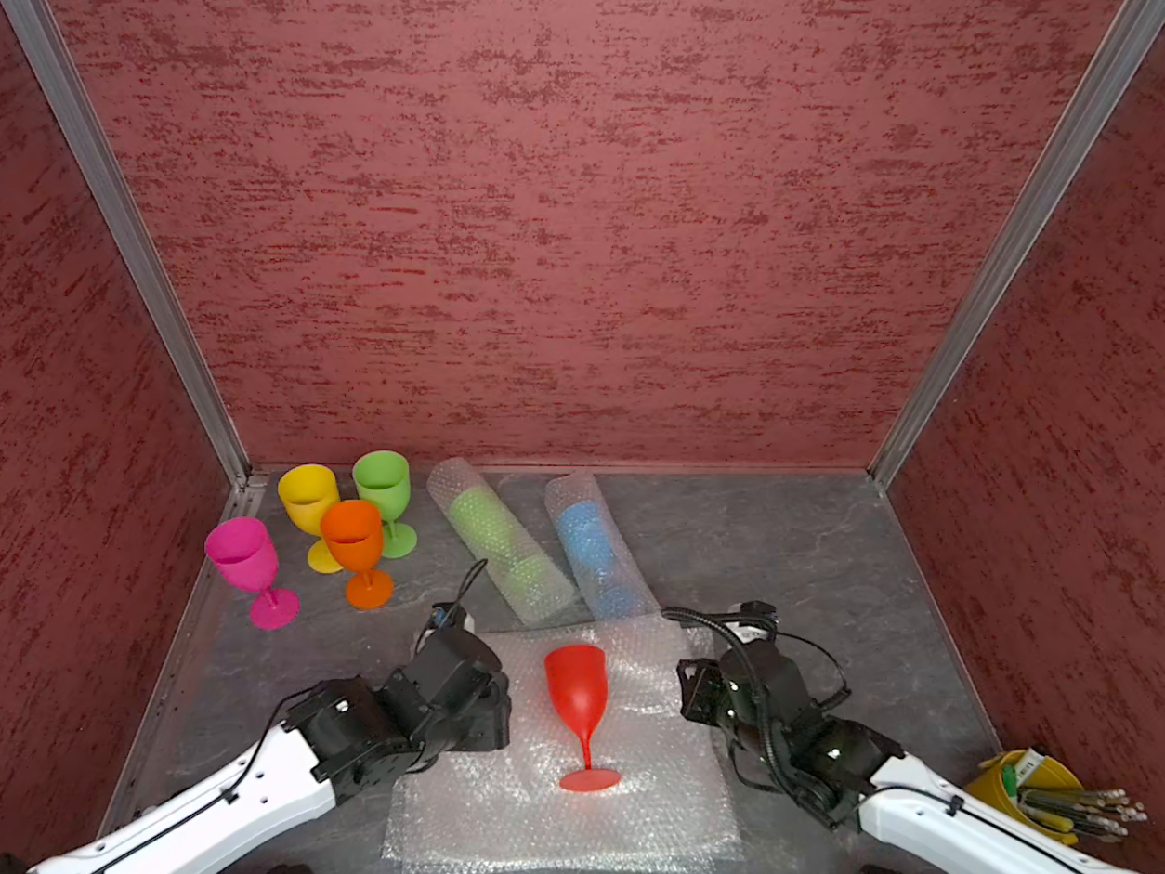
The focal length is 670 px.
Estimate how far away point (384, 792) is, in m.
0.871
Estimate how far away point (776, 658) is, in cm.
62.4
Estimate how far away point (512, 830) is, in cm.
81.4
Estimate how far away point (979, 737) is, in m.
0.931
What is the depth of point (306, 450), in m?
1.239
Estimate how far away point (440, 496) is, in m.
1.108
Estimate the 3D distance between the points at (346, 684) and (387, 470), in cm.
54.2
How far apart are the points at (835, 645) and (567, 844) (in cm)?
51.0
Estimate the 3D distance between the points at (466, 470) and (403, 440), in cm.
16.2
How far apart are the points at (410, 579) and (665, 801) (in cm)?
51.2
